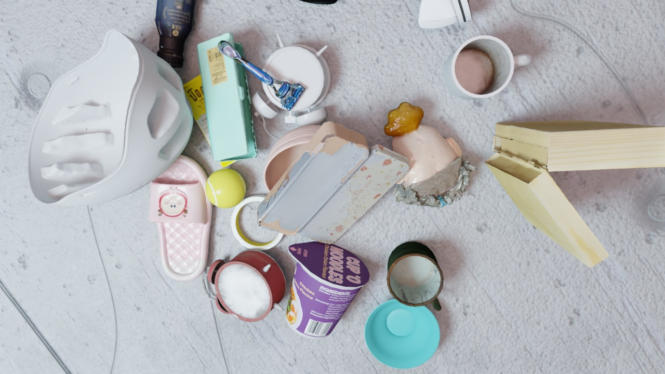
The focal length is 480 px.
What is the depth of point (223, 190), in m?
0.75
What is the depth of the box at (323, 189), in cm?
71.3
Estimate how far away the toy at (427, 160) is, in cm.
73.3
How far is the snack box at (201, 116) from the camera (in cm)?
78.4
